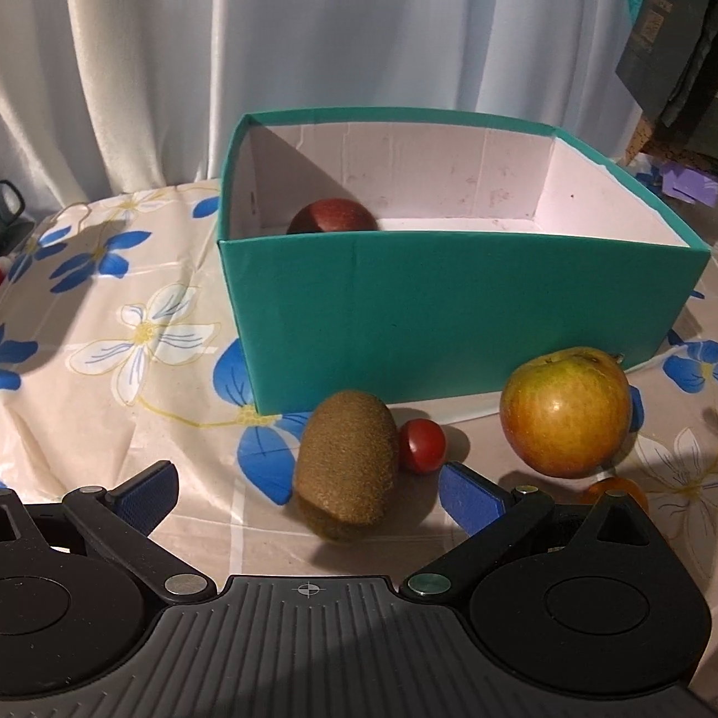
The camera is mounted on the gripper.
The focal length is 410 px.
Keeping the red apple located at x=565, y=405 visible while masking the brown kiwi located at x=347, y=464, from which side of the image should a card slide in: left or right?
1) right
2) left
2
The arm sets a ruler down so it separates the red apple located at x=565, y=405 from the cherry tomato located at x=421, y=439. Which side of the ruler is the red apple located at x=565, y=405 on in the image, left or right?
1) right
2) left
1
